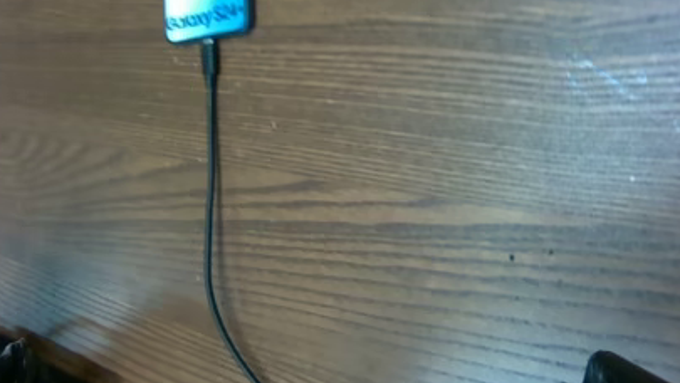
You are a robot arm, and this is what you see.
### Say which is nearer to the lens: the spot at (556, 326) or the spot at (306, 296).
the spot at (556, 326)

### Where along the depth axis is the spot at (210, 78), counting from the camera?
14.0in

### Could you estimate how far the spot at (249, 346) is from the camera?
14.3in

### The spot at (627, 370) to the spot at (464, 185), how far?
7.7in

### I'd like the distance from the camera to the spot at (627, 370).
3.4in

### Give the 3D distance separating the spot at (210, 78) and the spot at (517, 378).
10.0in

### From the camera, how far is the spot at (464, 185)?
10.9in

